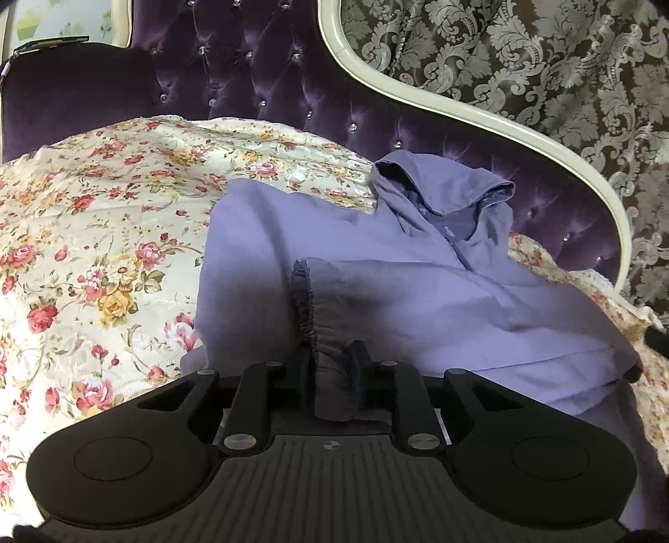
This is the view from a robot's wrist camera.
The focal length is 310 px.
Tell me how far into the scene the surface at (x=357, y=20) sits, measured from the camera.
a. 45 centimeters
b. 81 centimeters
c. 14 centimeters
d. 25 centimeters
a. 45 centimeters
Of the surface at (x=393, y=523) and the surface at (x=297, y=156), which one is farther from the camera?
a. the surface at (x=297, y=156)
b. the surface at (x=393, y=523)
a. the surface at (x=297, y=156)
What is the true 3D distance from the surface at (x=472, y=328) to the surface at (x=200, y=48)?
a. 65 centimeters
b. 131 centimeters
a. 65 centimeters
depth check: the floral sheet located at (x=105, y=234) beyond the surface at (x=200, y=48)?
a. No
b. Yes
a. No
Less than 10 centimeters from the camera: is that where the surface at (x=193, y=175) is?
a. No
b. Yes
a. No
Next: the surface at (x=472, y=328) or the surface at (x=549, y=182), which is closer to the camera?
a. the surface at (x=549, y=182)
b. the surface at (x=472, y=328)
b. the surface at (x=472, y=328)
